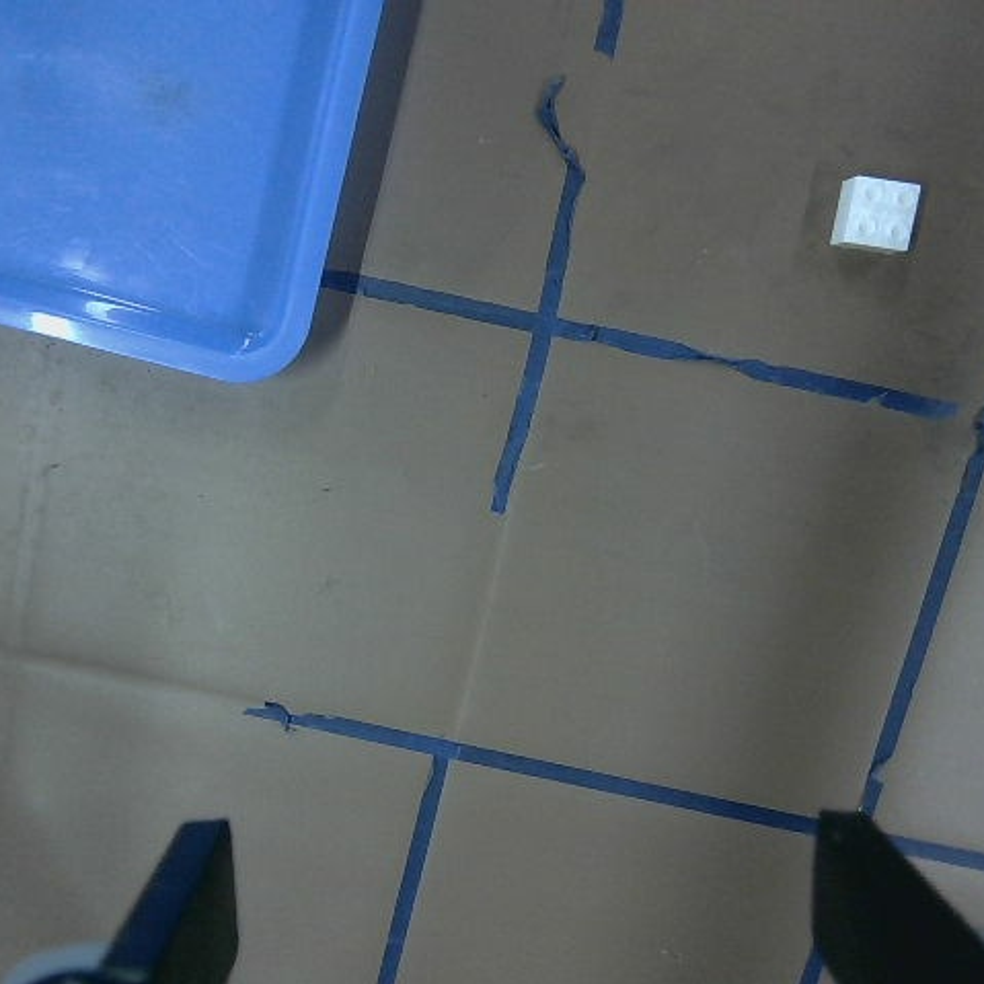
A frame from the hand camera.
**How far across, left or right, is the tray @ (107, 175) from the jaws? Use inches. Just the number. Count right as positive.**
-7.4

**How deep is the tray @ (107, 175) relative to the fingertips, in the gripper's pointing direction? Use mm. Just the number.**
344

